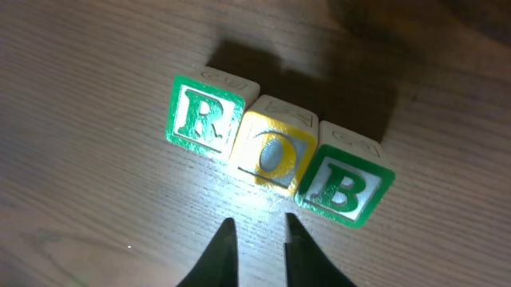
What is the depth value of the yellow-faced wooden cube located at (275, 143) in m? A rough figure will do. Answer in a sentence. The depth of the yellow-faced wooden cube located at (275, 143) is 0.10 metres.
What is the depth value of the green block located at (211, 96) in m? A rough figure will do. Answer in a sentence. The depth of the green block located at (211, 96) is 0.10 metres.
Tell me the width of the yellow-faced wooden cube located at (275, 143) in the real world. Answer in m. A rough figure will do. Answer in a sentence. For the yellow-faced wooden cube located at (275, 143), the width is 0.03 metres.
